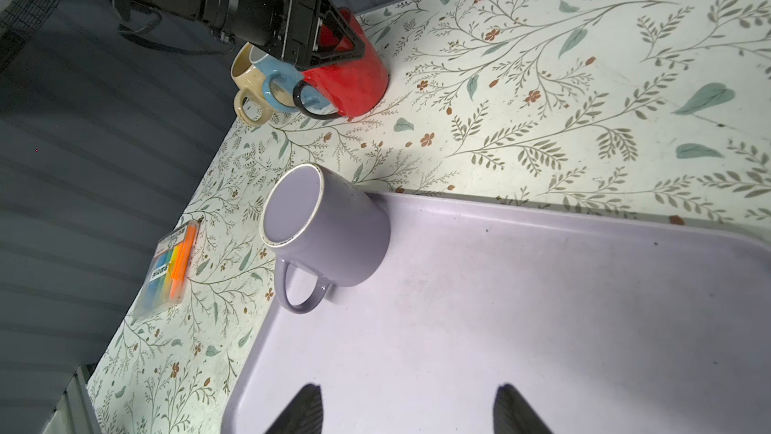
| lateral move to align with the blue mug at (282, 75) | left by 159mm |
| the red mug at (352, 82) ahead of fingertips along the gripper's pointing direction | 342mm |
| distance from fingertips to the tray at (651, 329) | 160mm |
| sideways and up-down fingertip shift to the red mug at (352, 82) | left by 63mm; up by 62mm |
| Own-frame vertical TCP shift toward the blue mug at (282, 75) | up |
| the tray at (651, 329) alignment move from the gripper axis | right by 139mm; down by 40mm |
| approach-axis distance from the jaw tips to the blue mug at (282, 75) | 380mm |
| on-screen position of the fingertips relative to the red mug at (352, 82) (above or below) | below |
